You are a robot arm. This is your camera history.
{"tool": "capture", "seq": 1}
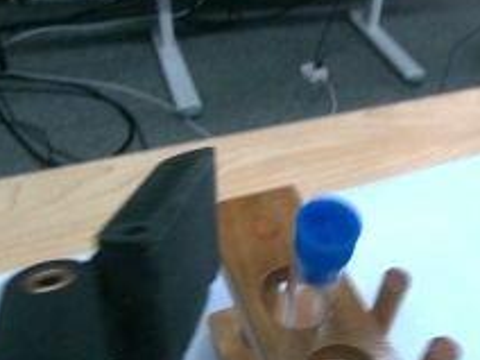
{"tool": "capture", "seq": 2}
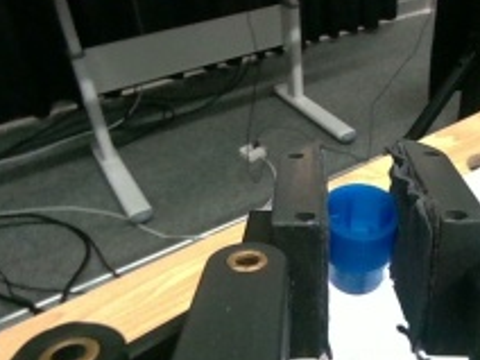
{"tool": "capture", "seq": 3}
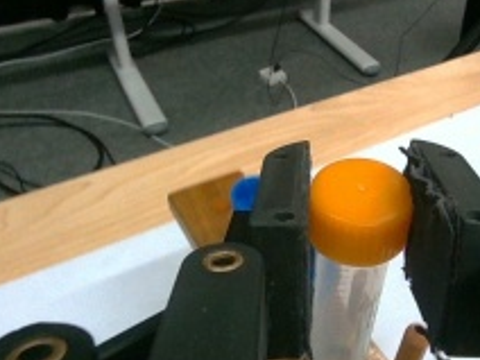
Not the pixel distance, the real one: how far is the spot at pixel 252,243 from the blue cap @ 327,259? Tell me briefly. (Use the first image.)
About 6.0 cm.
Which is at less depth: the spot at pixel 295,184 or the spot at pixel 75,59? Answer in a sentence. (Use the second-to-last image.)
The spot at pixel 295,184 sits closer.
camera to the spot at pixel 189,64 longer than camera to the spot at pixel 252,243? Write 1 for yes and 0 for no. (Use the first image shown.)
1
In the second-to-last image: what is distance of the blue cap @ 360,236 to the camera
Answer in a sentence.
I'd estimate 9.0 cm.
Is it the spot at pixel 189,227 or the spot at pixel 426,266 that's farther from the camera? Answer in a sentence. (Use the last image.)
The spot at pixel 189,227, it's more distant.
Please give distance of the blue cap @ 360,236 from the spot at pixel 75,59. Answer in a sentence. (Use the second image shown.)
They're about 156.2 cm apart.
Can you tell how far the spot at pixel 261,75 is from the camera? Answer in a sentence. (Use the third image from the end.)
It's roughly 157.7 cm from the lens.
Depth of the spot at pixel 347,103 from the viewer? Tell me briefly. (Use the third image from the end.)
Roughly 146.5 cm from the viewpoint.
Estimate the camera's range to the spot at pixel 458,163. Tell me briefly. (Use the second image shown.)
Roughly 51.2 cm from the viewpoint.
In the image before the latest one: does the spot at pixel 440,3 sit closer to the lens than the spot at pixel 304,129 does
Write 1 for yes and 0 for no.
1
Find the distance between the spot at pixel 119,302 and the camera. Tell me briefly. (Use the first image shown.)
About 7.7 cm from the camera.
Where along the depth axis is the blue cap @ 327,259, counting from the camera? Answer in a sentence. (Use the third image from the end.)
The camera is 10.8 cm from the blue cap @ 327,259.
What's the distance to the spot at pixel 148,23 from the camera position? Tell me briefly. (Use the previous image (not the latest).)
194.7 cm, roughly.
